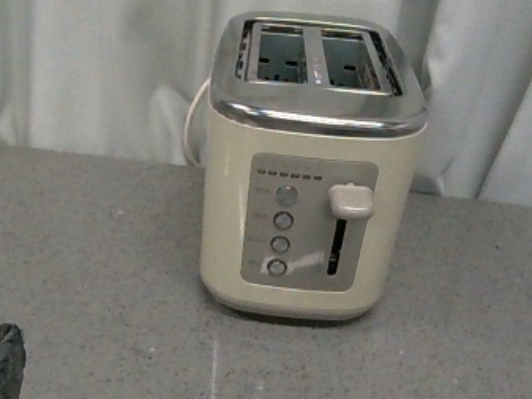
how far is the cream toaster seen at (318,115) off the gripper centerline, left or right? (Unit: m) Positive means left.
-0.052
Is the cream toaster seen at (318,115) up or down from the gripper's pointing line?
down
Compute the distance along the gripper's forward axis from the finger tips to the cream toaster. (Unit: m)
0.304
